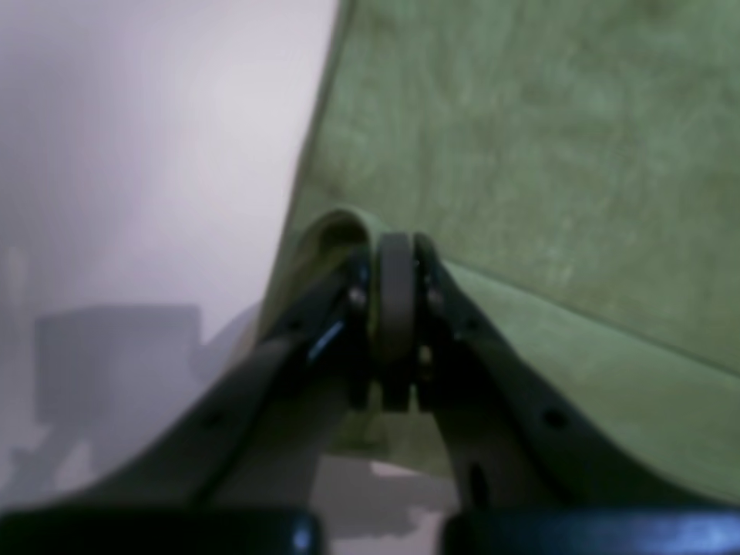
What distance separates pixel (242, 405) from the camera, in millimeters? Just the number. 64
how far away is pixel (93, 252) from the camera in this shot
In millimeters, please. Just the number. 129
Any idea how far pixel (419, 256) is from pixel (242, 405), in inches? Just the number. 2.3
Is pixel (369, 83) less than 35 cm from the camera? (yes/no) yes
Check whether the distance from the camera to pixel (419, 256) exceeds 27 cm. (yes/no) no
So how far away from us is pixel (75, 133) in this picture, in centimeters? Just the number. 12.8
